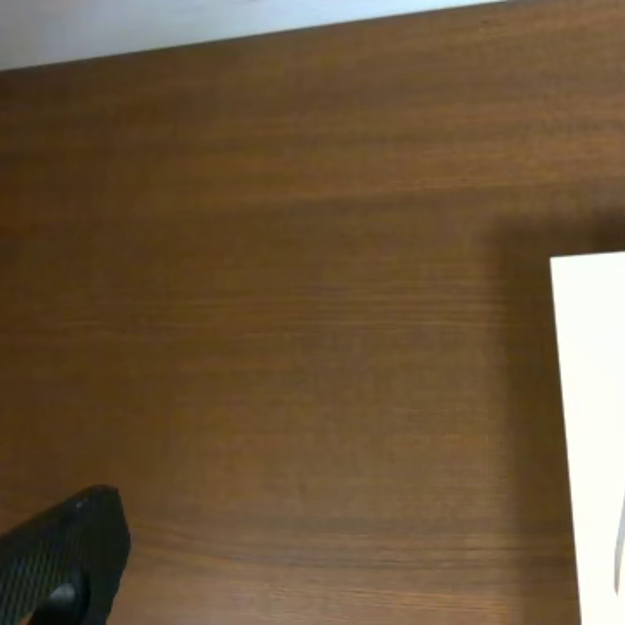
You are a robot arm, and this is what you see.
What's the lateral misalignment of the tray @ column 587, row 434 relative to the jaws?
A: 111mm right
B: 111mm left
Answer: A
After a 400mm push forward along its pointing axis, is the end effector still shy of the tray @ column 587, row 434?
A: Yes
B: No
Answer: B
